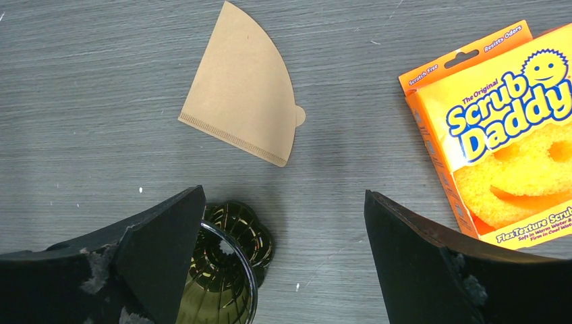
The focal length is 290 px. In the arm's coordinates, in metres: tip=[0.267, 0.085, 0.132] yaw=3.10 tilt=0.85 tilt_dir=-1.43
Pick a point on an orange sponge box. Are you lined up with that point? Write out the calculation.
Orange sponge box: at (500, 149)
Going straight down, the gripper lands at: (311, 174)
Gap right in the image: about 0.137 m
Gap up in the image: about 0.025 m
Image right, in the arm's axes = (cos(yaw), sin(yaw)) = (cos(3.10), sin(3.10)) = (-0.999, 0.042)
Image up, in the arm's axes = (-sin(yaw), cos(yaw)) = (-0.042, -0.999)
Move = gap right * image right + gap up * image up = 0.137 * (-0.999, 0.042) + 0.025 * (-0.042, -0.999) = (-0.138, -0.019) m
New position = tip + move = (0.267, 0.085) + (-0.138, -0.019) = (0.129, 0.066) m
Length of the move = sqrt((-0.138)^2 + (-0.019)^2) = 0.139 m
Lined up (within 0.02 m)? 0.139 >= 0.02, so no
